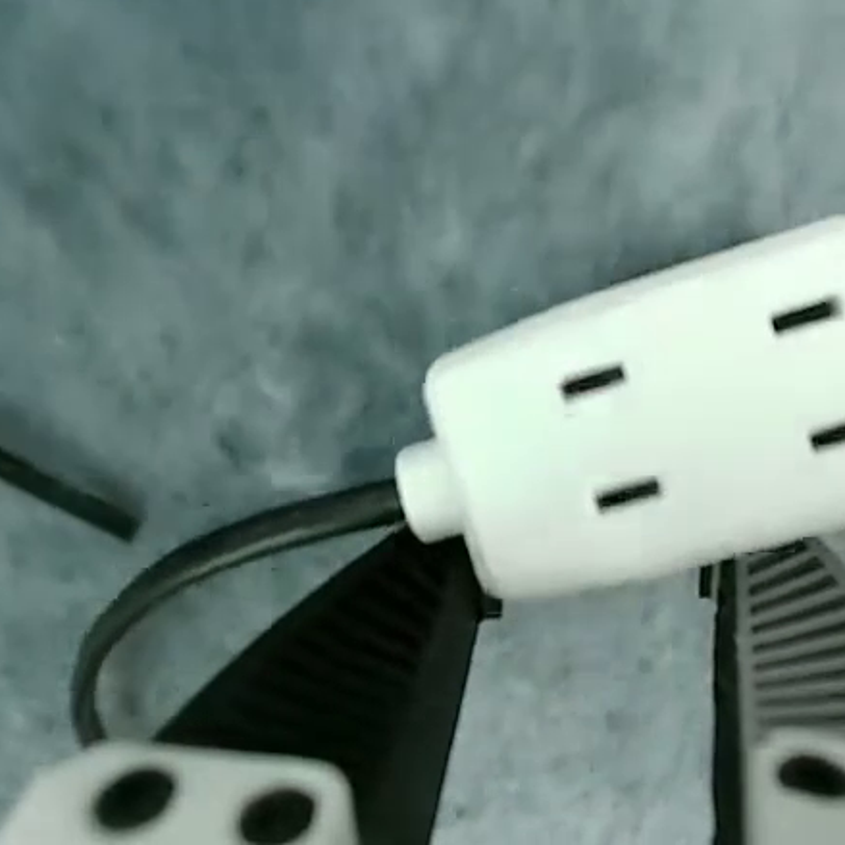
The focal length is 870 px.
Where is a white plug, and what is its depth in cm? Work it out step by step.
Pixel: (730, 403)
Endpoints: (617, 287), (704, 562)
Span in pixels = sqrt((704 - 617)**2 + (562 - 287)**2) = 288 px
True span ~ 3.1 cm
Distance from the camera = focal length * true span / span in pixels = 870 * 3.1 / 288 = 9.4 cm
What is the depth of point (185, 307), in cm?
9.7
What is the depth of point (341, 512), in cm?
10.8
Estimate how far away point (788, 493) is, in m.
0.090
